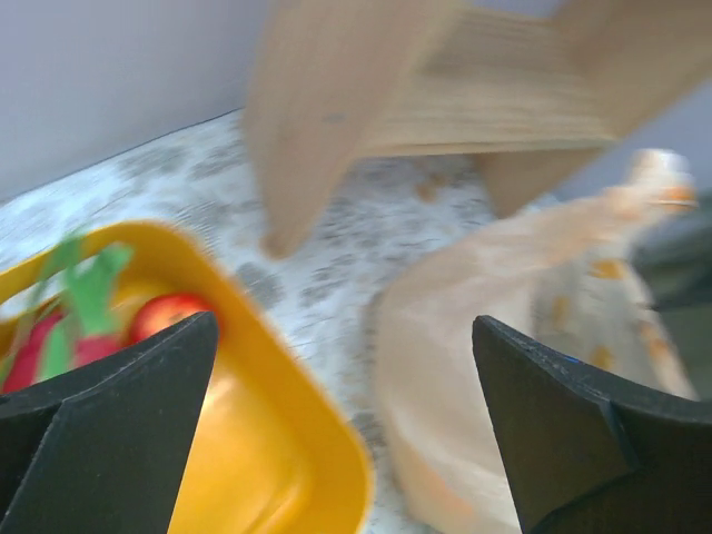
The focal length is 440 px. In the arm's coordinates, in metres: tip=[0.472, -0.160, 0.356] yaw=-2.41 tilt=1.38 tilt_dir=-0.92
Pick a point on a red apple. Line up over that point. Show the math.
Red apple: at (167, 310)
Going straight down, the gripper lands at: (211, 435)
Offset right in the picture ≈ -0.062 m
Offset up in the picture ≈ 0.090 m
Picture right, in the arm's axes = (cos(yaw), sin(yaw)) = (cos(-2.41), sin(-2.41)) = (-0.744, -0.668)
Picture up, in the arm's axes = (-sin(yaw), cos(yaw)) = (0.668, -0.744)
Move = offset right × picture right + offset up × picture up = -0.062 × (-0.744, -0.668) + 0.090 × (0.668, -0.744) = (0.106, -0.026) m
Goal = tip + move = (0.472, -0.160) + (0.106, -0.026) = (0.578, -0.186) m
Length of the move = √(0.106² + (-0.026)²) = 0.109 m
Lined up before moving (within 0.02 m)? 0.109 ≥ 0.02, so no
